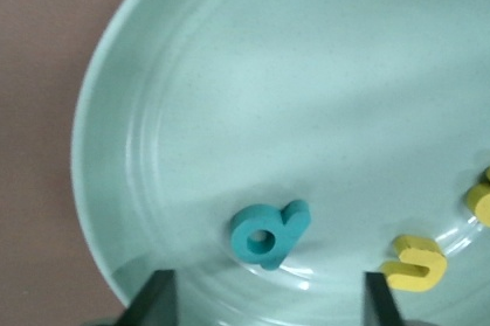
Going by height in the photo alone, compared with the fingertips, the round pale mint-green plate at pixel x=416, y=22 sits higher.
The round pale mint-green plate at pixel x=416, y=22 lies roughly 10.8 centimetres from the fingertips.
